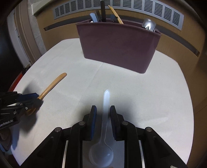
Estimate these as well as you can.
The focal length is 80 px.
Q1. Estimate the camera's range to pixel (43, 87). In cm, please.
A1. 15.8cm

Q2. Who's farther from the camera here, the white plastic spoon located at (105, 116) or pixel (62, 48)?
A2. Pixel (62, 48)

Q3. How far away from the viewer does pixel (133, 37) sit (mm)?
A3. 115mm

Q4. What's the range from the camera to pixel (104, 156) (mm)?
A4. 83mm

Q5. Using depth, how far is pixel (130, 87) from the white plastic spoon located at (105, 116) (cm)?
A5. 7.4cm

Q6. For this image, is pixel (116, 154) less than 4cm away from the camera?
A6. No

